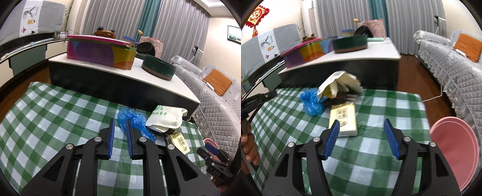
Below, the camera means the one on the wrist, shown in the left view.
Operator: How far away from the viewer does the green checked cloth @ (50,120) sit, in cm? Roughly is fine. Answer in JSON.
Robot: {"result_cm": 18}
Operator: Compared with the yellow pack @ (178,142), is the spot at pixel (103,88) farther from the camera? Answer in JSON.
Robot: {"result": true}
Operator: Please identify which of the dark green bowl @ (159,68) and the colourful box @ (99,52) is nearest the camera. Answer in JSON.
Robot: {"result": "colourful box"}
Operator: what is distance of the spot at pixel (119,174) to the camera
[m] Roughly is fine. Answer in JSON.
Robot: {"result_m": 0.13}
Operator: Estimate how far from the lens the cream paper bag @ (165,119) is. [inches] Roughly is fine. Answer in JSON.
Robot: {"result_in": 8}
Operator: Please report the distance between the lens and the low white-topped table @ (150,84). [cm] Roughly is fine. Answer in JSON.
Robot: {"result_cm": 25}
